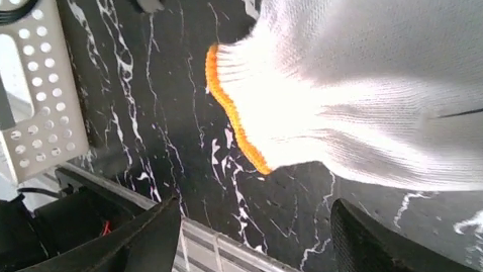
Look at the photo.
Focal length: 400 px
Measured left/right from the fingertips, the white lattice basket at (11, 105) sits 22 centimeters left.
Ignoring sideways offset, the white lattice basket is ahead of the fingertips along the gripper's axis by 18 centimeters.
